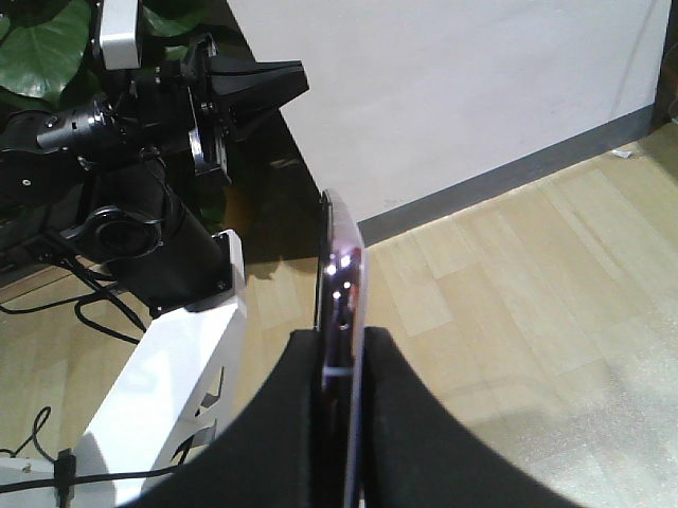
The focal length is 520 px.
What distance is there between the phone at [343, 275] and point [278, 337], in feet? 4.5 ft
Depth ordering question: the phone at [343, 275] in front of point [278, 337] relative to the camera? Yes
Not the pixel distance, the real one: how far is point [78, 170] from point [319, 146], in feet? 2.8 ft
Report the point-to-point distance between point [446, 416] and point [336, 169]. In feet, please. 4.0 ft
